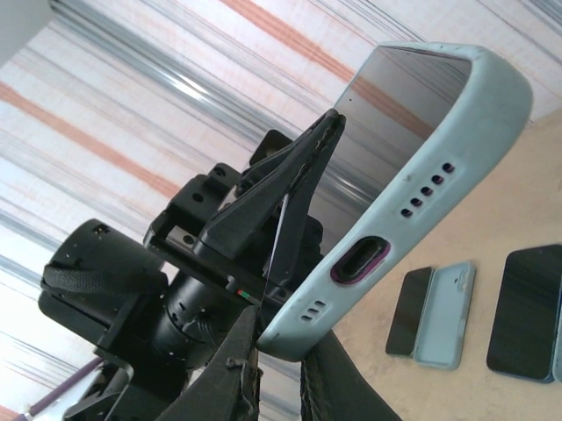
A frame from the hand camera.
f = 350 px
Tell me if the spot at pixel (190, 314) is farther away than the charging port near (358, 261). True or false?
True.
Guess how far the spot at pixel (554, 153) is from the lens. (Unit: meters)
I'd estimate 0.460 meters.
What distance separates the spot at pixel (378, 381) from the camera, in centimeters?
53.6 centimeters from the camera.
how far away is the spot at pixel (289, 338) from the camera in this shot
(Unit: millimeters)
Roughly 74 millimeters from the viewpoint.
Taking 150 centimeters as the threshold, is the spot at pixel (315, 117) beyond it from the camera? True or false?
False.
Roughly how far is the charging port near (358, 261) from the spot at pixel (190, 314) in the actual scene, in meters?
approx 0.164 meters
